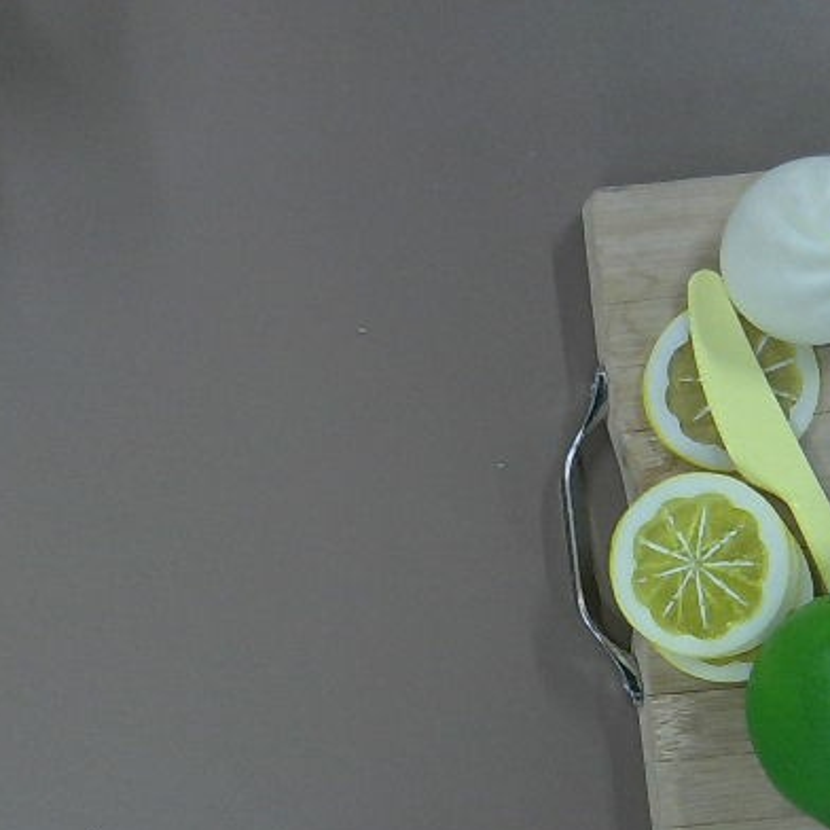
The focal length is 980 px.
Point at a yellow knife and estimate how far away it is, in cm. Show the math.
Pixel: (759, 439)
Opposite edges: (741, 472), (797, 442)
Span in pixels = sqrt((797 - 741)**2 + (472 - 442)**2) = 64 px
True span ~ 2.1 cm
Depth = focal length * true span / span in pixels = 980 * 2.1 / 64 = 32.2 cm
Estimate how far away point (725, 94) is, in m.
0.354
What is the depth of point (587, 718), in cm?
34.7
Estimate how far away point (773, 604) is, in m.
0.315
